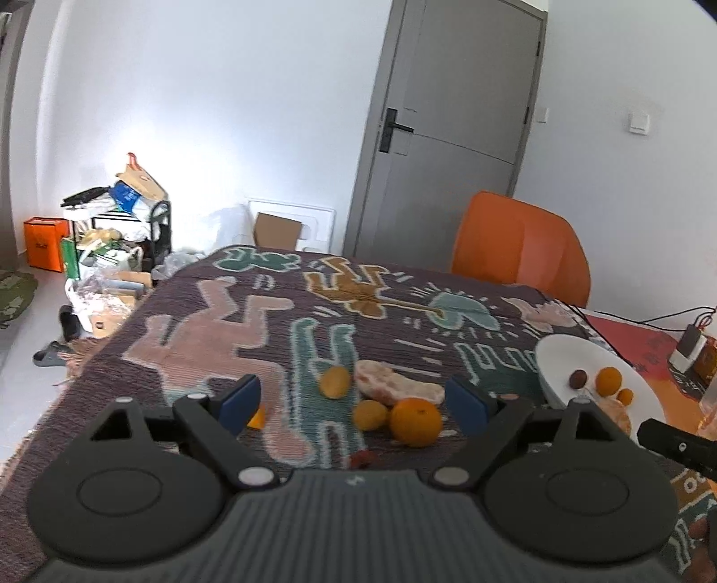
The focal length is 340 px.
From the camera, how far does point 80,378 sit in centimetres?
21.5

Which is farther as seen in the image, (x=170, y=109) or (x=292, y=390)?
(x=170, y=109)

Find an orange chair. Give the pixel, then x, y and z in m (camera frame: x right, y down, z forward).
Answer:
(520, 250), at (0.469, -0.139, 0.857)

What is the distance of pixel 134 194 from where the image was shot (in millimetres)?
1393

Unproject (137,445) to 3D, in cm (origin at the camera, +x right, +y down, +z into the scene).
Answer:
(-5.1, 3.4, 6.0)

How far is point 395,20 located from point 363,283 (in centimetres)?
158.4

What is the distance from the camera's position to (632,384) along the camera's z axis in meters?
0.320

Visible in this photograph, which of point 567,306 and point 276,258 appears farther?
point 567,306

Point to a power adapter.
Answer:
[688,347]

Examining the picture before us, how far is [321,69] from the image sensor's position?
53.77 inches

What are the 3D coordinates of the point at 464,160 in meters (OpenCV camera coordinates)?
(0.587, -0.748, 1.611)

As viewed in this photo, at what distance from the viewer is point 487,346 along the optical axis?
0.402 meters

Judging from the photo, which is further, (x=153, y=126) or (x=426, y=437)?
(x=153, y=126)

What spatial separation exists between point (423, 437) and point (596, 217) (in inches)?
51.16

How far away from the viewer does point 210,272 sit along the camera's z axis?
17.06 inches

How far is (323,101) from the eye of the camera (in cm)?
144.6

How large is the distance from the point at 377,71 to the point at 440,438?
1.678 m

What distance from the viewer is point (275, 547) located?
41 mm

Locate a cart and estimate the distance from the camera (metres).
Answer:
(80, 214), 1.367 metres

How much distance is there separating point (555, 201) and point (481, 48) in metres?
0.918
